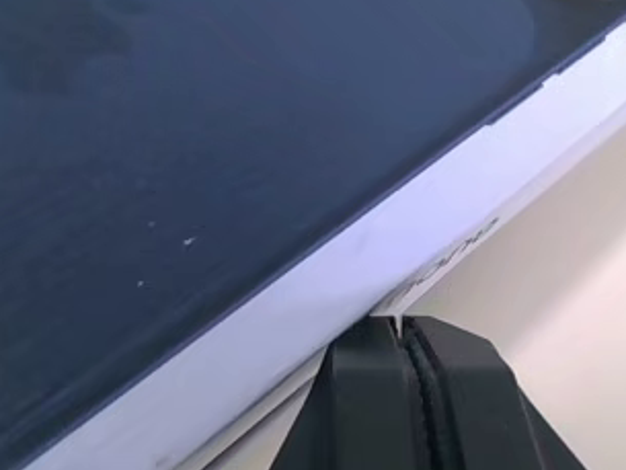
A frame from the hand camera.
- 280 mm: is the spot at pixel <553, 337> farther than that from the camera?
- nope
- What distance separates the spot at pixel <167, 401> from the camera? Report lengths in millimetres.
- Maybe 78 mm.
- Quick one: depth of the spot at pixel <411, 308>? Report lengths in millimetres.
- 124 mm from the camera.
- Which lies at a shorter distance from the camera: the spot at pixel <555, 21> or the spot at pixel <33, 271>?
- The spot at pixel <33, 271> is closer.
- Estimate how far from the lens the spot at pixel <528, 163> is. Report lengths in millimetres.
- It's 98 mm away.
